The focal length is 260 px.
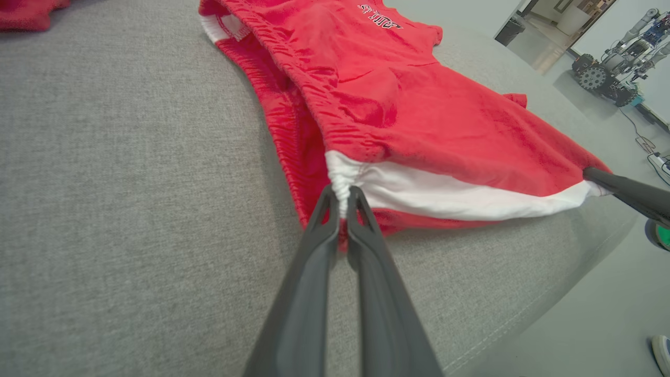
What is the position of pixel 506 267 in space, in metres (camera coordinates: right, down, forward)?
(0.125, 0.063, 0.182)

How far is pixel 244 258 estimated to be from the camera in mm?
117

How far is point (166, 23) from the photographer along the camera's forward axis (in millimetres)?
177

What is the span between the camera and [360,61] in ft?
0.744

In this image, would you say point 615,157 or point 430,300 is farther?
point 615,157

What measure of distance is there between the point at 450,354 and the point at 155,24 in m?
0.283

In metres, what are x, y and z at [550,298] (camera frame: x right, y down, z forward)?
(0.168, 0.092, 0.191)

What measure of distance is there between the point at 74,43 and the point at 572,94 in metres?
2.939

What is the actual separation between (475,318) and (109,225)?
0.654 ft

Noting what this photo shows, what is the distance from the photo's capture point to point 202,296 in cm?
10.4

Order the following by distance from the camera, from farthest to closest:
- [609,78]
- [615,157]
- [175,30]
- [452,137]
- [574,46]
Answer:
[574,46]
[609,78]
[615,157]
[452,137]
[175,30]

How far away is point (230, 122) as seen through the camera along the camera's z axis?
14.9 cm

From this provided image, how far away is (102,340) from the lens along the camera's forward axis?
0.283 feet

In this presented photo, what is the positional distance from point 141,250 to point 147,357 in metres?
0.040

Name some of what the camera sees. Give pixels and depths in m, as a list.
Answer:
- garment (419,110): 0.223 m

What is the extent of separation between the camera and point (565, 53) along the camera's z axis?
3.142m

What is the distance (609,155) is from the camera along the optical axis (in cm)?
36.2

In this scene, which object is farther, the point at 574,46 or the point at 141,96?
the point at 574,46
